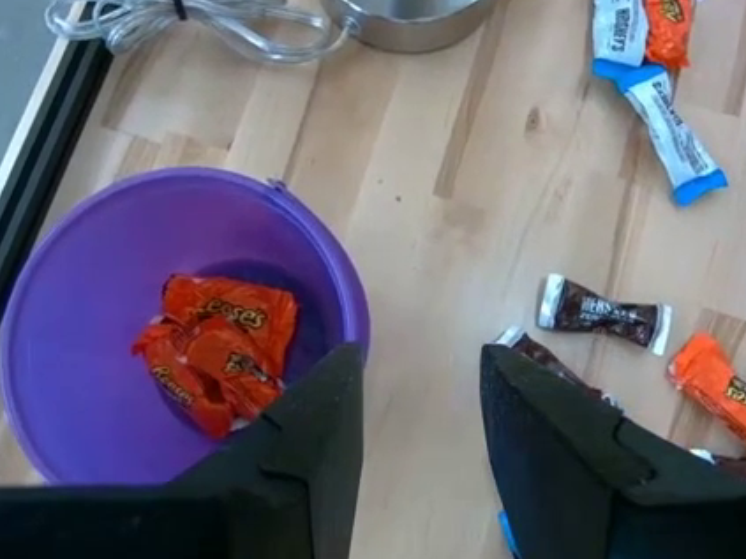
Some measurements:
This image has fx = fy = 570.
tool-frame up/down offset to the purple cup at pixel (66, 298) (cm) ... down: 5
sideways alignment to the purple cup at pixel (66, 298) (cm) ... left: 15
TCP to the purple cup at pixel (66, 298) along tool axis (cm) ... 14
